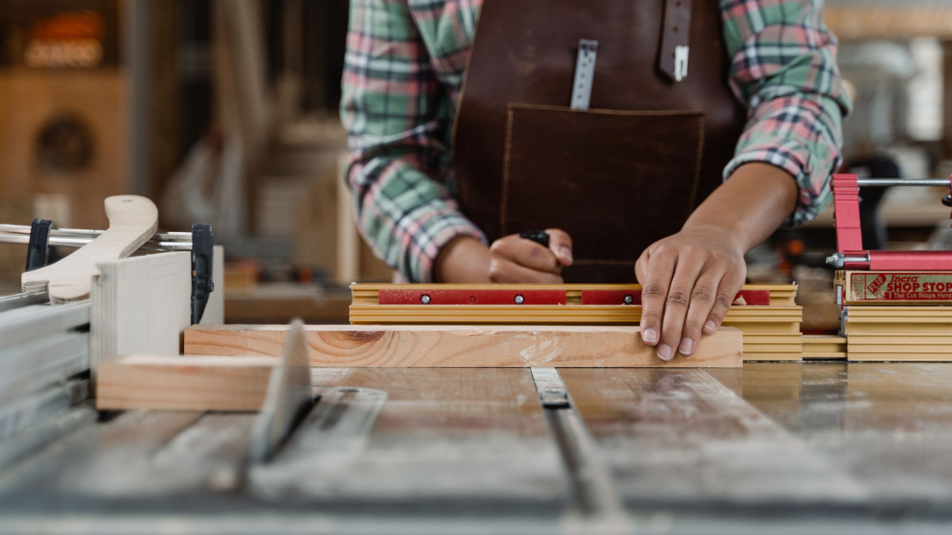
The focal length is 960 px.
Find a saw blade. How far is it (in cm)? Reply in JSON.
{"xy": [284, 396], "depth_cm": 57.1}
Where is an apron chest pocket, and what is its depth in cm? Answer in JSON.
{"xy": [601, 179], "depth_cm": 115.2}
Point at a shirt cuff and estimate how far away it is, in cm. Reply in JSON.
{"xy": [799, 172], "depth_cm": 99.3}
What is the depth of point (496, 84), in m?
1.119
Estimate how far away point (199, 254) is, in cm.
78.0
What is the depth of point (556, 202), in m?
1.158
